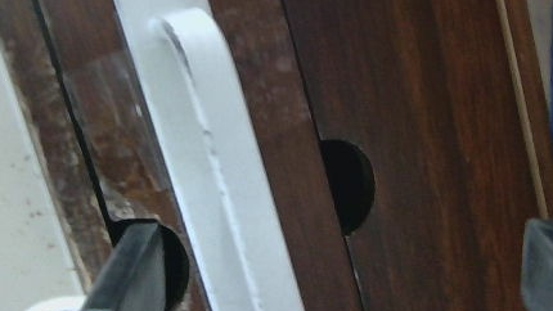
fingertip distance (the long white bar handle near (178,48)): 67 mm
